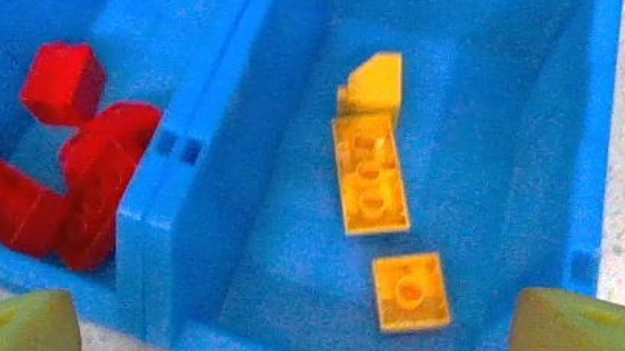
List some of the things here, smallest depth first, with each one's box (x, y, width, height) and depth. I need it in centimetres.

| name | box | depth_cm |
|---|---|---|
| orange toy brick | [373, 252, 78, 81] | 28.4 |
| red toy brick | [55, 142, 80, 129] | 30.0 |
| orange toy brick | [333, 114, 78, 122] | 30.6 |
| red toy brick | [58, 102, 104, 86] | 32.4 |
| orange toy brick | [337, 52, 65, 70] | 32.6 |
| red toy brick | [20, 42, 86, 84] | 34.1 |

